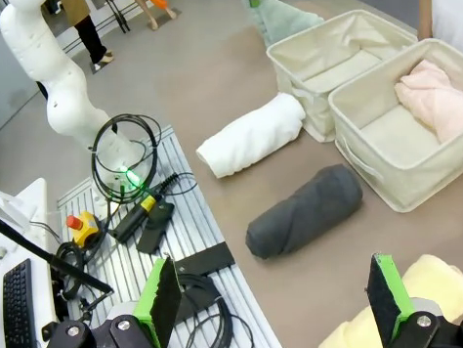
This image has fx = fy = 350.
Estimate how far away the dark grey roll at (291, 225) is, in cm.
57.8
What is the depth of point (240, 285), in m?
0.75
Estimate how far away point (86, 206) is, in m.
1.04
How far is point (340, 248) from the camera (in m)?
0.59
